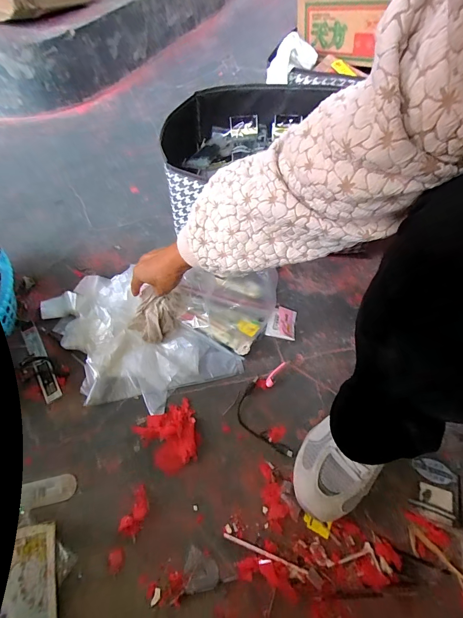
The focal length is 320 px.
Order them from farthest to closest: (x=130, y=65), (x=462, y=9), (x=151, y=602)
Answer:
1. (x=130, y=65)
2. (x=151, y=602)
3. (x=462, y=9)

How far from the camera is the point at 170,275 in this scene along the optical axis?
0.440 meters

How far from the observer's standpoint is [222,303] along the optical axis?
575 mm

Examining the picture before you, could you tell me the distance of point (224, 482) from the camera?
47.2 centimetres

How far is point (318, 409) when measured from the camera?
520 millimetres

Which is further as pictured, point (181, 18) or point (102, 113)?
point (181, 18)

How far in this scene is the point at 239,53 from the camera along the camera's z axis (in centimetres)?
112.9

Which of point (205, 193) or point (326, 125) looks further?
point (205, 193)

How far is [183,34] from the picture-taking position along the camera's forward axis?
122.2 centimetres

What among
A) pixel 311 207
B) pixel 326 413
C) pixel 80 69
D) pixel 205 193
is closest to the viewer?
pixel 311 207

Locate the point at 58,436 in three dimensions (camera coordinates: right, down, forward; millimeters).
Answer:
(-278, 205, 511)

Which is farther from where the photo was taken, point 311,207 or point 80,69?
point 80,69

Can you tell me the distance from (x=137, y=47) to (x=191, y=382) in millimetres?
1172

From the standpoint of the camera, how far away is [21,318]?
2.062ft

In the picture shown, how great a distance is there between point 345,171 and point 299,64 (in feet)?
2.404

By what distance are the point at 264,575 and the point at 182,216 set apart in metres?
0.591

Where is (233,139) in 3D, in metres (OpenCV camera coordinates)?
(0.005, -0.418, 0.780)

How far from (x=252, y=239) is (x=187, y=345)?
12.14 inches

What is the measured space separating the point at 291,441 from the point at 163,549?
23.2 centimetres

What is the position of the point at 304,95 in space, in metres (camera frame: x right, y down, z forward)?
(0.166, -0.488, 0.724)

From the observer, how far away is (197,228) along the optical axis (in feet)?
1.131

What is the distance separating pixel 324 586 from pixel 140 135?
3.580 ft

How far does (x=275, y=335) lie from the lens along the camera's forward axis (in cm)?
58.8
